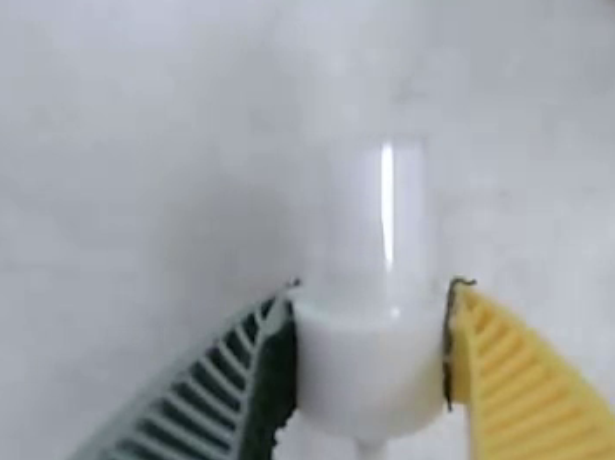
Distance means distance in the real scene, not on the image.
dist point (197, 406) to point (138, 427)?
8 millimetres

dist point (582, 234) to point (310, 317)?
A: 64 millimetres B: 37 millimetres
A

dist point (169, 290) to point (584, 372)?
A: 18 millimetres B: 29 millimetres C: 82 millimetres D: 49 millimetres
C

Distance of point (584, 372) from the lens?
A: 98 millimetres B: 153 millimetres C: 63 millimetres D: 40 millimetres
B

